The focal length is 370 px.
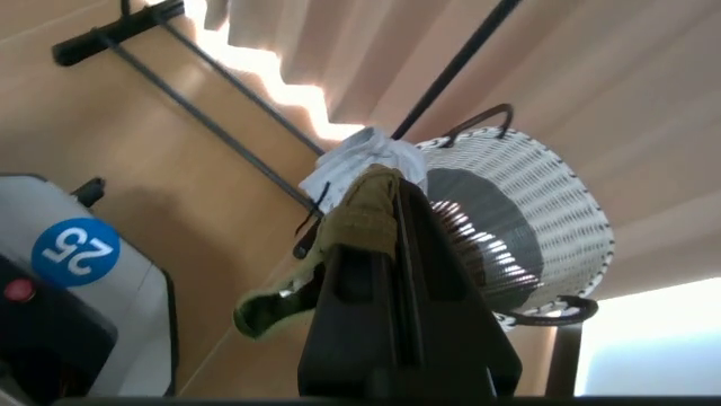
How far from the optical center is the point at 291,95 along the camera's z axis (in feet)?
3.210

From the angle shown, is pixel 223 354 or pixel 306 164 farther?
pixel 306 164

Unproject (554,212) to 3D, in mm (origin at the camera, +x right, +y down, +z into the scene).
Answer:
(401, 14, 742)

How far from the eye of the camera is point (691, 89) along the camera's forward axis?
65.7 cm

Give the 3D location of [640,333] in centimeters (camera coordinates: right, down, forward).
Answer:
(69.0, 31.1, 88.4)

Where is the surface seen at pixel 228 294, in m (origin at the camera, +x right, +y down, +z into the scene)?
(-0.270, 0.185, 0.758)

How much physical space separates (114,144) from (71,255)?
36.0 centimetres

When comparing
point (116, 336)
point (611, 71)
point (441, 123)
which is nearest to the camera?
point (116, 336)

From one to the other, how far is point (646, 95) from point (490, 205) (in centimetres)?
35.6

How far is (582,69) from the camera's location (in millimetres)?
697

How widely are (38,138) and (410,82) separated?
788 millimetres

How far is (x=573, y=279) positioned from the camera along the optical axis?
0.669 m

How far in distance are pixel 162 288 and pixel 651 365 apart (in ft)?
3.356

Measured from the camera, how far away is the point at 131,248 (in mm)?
526

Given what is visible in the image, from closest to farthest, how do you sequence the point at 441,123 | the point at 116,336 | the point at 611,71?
the point at 116,336, the point at 611,71, the point at 441,123

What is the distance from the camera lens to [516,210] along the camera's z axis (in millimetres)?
788

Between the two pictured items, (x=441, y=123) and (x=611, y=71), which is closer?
(x=611, y=71)

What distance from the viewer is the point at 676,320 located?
32.52 inches

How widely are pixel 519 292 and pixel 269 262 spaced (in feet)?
1.771

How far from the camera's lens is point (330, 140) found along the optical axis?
98.5cm

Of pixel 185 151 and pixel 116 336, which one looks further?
pixel 185 151

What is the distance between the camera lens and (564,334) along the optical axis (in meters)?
1.080

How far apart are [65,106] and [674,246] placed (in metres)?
1.379
